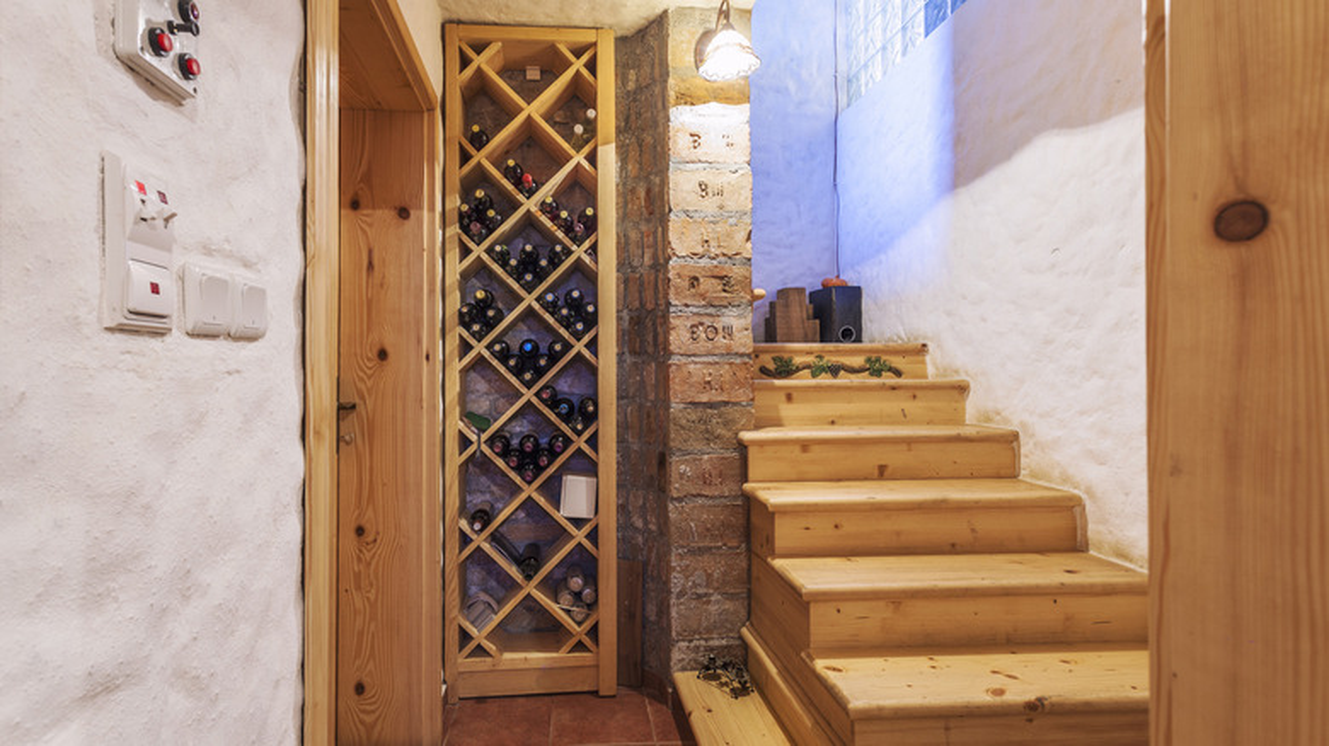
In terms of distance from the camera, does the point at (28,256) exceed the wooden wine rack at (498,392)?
No.

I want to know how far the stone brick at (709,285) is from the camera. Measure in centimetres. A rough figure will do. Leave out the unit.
221

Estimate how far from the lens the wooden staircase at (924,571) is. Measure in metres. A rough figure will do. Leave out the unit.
1.83

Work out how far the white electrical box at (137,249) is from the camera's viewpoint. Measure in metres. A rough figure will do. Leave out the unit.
0.88

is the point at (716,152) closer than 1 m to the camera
No.

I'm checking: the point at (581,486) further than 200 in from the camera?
No.

